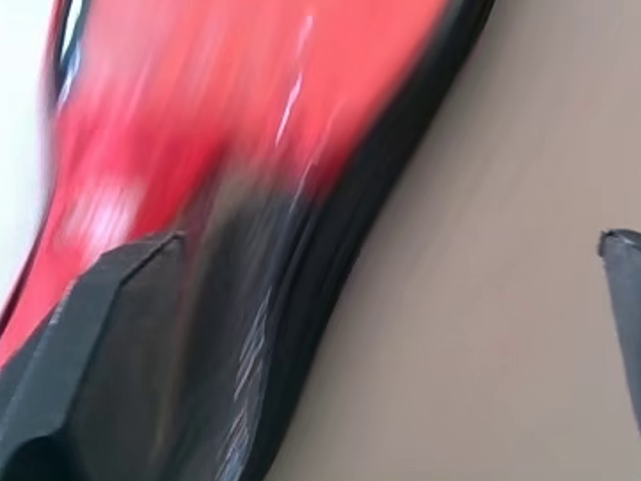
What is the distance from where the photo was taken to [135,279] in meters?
0.10

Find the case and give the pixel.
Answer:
[295, 2]

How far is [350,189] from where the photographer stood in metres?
0.21

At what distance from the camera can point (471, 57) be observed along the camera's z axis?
21.6 centimetres

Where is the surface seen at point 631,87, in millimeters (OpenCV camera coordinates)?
(86, -42, 190)

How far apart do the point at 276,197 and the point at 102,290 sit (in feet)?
0.41

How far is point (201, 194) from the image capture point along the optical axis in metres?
0.24

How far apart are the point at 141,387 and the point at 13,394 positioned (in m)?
0.02

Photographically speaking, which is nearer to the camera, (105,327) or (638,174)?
(105,327)

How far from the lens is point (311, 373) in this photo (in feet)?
0.73

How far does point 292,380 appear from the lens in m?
0.21

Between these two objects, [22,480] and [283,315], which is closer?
[22,480]

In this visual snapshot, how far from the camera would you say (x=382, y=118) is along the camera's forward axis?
0.21 m

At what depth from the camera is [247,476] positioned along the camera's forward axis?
0.21m

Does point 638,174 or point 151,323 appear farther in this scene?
point 638,174

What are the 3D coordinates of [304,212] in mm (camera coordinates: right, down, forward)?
(-5, -9, 214)

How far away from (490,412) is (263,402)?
66 mm

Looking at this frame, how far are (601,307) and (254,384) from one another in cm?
10.2
